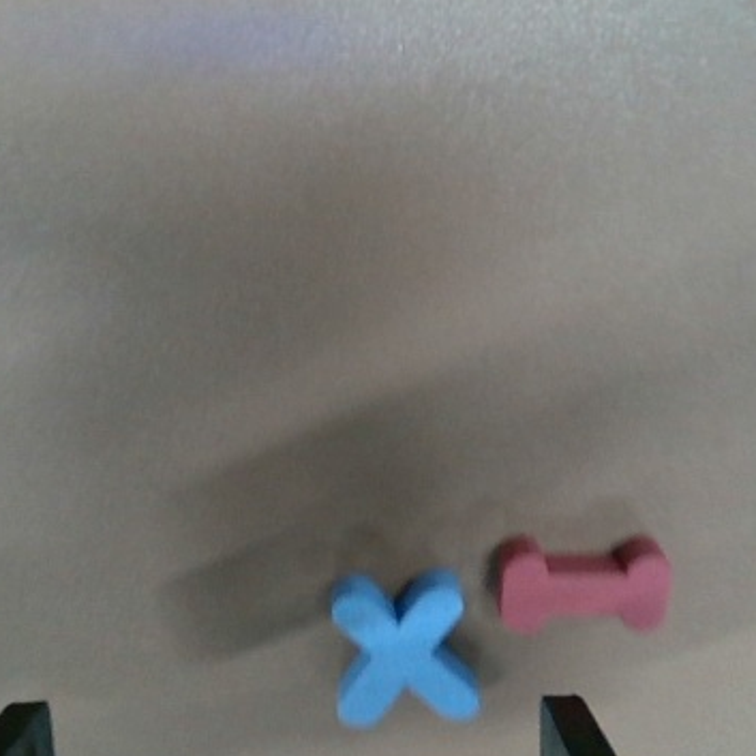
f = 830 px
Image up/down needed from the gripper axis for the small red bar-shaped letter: up
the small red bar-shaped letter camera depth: 159 mm
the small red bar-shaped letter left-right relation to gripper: right
